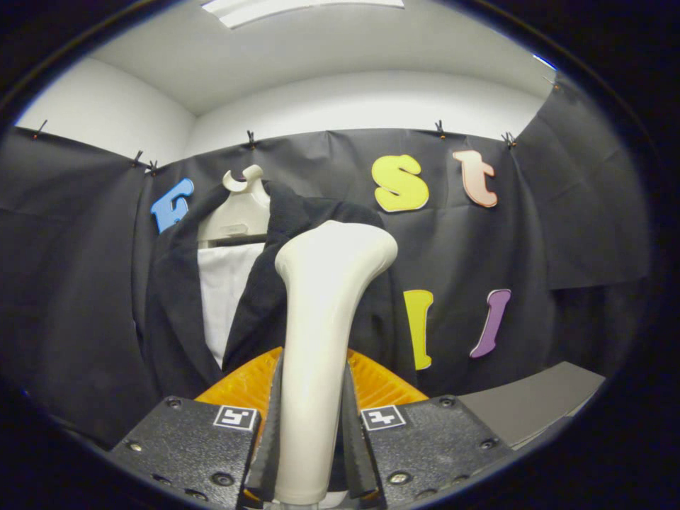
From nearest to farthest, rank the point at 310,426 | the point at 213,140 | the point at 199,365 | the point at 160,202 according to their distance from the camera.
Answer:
1. the point at 310,426
2. the point at 199,365
3. the point at 160,202
4. the point at 213,140

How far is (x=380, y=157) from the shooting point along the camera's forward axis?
769 mm

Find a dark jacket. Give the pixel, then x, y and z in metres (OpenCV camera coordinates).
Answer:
(181,312), at (-0.209, 0.089, 0.241)

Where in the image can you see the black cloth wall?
[68, 248]

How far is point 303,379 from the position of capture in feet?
0.32

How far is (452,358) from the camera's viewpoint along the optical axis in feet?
2.10

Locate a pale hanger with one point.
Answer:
(237, 205)

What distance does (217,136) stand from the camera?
1.09m

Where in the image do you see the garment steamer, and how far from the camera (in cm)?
[326, 319], 11.9 cm

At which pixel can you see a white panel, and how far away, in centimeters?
(221, 290), 27.2 centimeters

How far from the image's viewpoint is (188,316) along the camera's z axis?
0.797ft

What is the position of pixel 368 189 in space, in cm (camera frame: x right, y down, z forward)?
(10.1, -25.4, 74.3)

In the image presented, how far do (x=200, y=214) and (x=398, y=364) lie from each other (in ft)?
1.25

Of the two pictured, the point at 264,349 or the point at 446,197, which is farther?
the point at 446,197

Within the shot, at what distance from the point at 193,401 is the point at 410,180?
82.7 centimetres

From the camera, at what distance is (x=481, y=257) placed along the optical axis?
672mm

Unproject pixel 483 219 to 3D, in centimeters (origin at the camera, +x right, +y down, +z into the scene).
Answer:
(51.4, -14.5, 68.3)

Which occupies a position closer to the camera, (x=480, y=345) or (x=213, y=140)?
(x=480, y=345)

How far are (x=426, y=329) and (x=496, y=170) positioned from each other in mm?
757

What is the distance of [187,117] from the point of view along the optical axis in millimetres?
1222

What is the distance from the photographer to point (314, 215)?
30.0cm

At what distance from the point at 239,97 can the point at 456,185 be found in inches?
66.45
